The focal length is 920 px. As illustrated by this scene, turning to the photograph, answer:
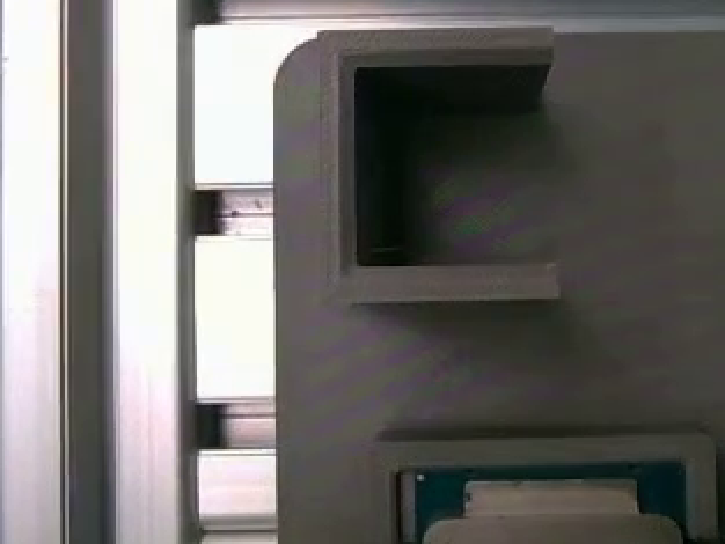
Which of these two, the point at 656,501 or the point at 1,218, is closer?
the point at 656,501

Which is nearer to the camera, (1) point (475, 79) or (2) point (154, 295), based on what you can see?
(1) point (475, 79)

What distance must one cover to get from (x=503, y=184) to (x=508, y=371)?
0.034m

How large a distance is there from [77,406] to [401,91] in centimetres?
8.7

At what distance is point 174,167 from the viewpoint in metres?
0.179

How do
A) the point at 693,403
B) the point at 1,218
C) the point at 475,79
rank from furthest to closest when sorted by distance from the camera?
the point at 1,218 > the point at 693,403 > the point at 475,79

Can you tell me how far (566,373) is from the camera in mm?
164

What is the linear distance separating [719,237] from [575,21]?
0.050 meters

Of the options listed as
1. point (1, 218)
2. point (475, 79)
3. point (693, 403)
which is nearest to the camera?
point (475, 79)

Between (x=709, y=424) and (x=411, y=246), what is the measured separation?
0.207 ft

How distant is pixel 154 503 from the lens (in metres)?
0.180

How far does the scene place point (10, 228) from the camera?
0.595 ft

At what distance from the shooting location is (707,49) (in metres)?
0.160

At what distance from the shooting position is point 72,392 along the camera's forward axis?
0.181 metres

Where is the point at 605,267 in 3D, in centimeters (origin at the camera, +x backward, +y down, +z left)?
(-16.3, -0.1, -4.4)

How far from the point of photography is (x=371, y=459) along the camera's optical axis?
0.154 metres

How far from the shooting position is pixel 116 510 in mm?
181

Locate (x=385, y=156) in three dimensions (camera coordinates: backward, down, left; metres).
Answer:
(-0.158, -0.020, -0.004)

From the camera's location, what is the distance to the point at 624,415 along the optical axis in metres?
0.162

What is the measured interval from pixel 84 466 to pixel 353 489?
52 millimetres

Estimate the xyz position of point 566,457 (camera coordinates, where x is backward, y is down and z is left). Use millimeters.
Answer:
(-152, 31, -34)

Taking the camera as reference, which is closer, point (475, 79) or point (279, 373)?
point (475, 79)
